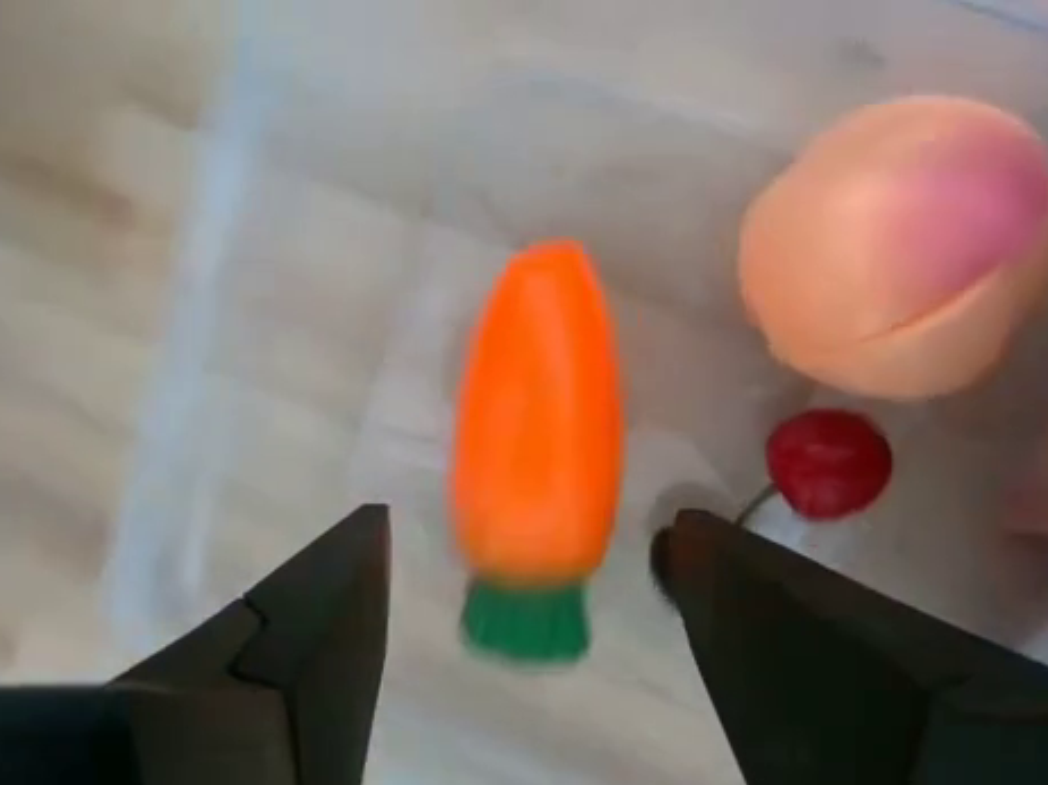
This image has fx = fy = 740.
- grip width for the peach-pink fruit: 0.051 meters.
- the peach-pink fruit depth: 0.127 meters.
